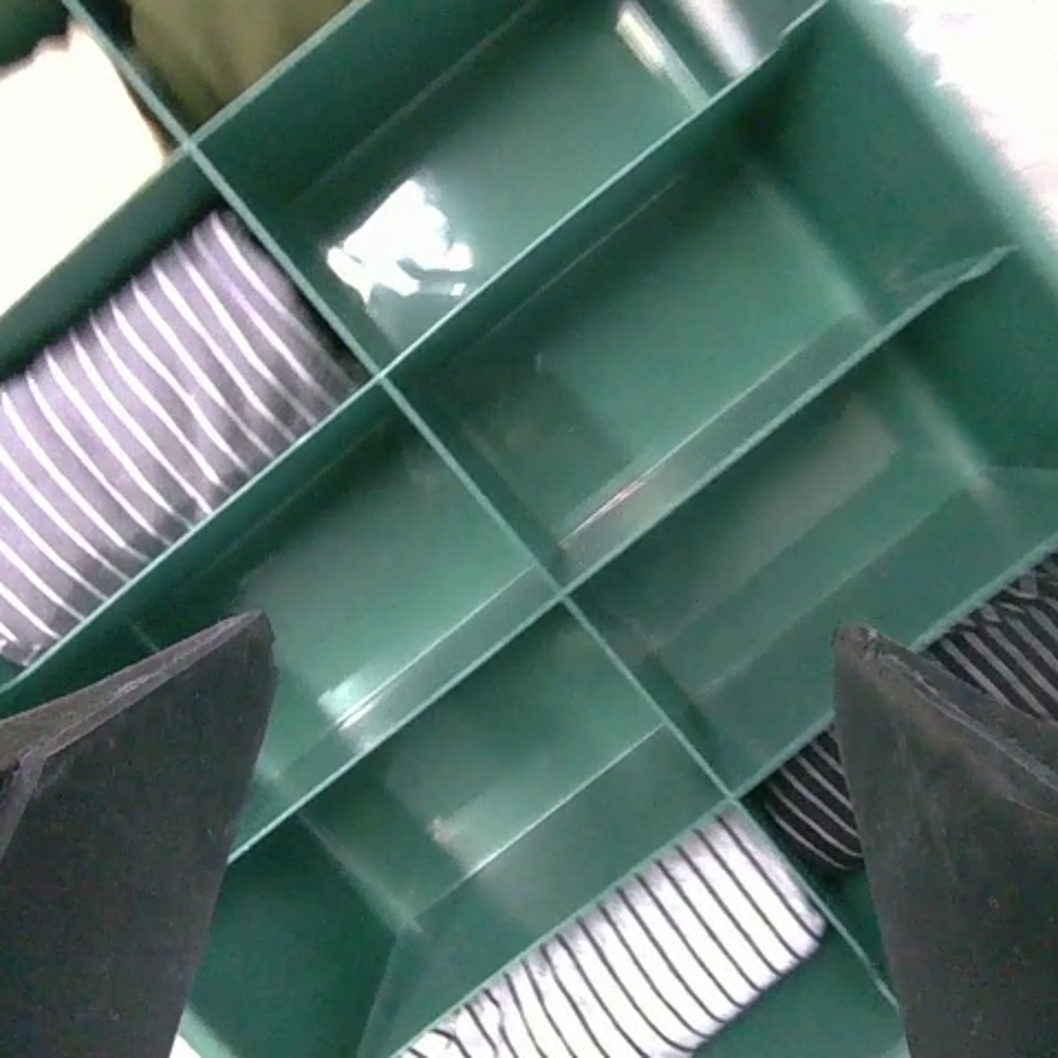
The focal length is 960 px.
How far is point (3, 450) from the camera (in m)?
0.20
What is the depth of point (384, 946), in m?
0.27
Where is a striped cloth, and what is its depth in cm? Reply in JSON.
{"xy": [60, 486], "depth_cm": 20.7}
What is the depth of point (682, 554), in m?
0.27
